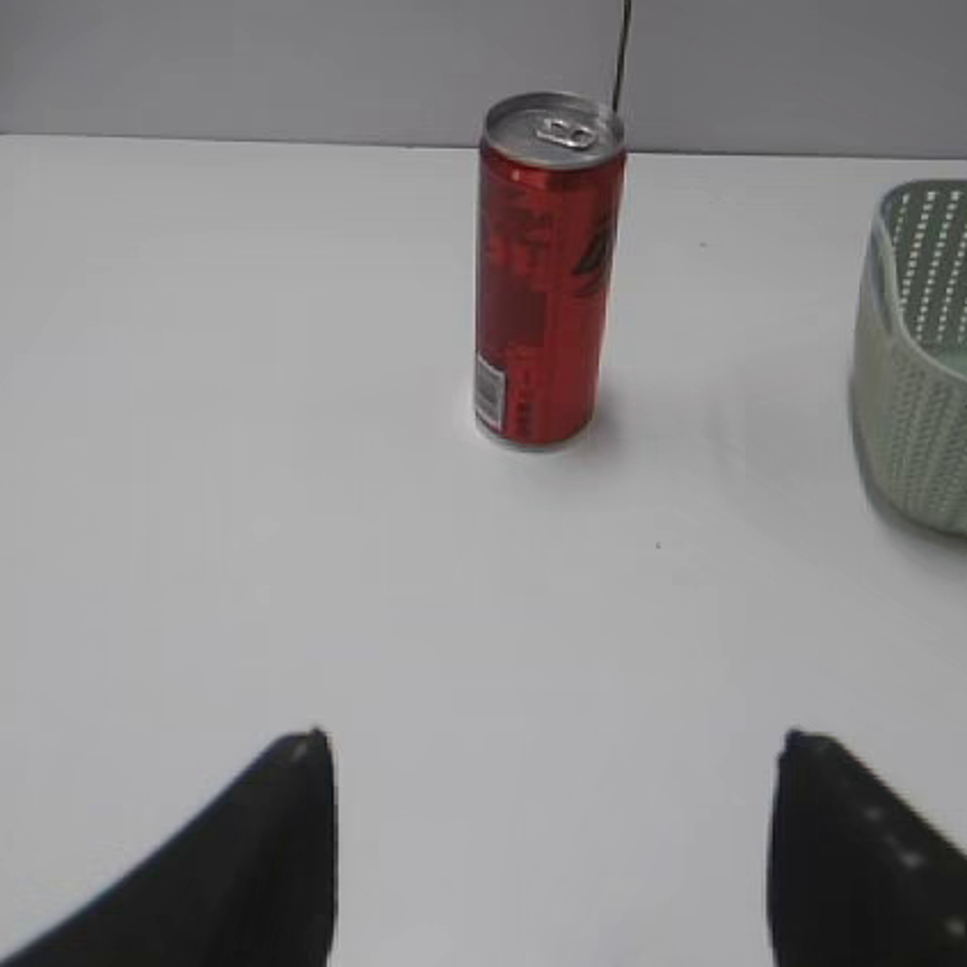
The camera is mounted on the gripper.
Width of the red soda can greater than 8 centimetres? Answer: nope
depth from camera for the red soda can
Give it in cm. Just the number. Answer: 41.5
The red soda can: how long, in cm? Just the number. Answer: 15.2
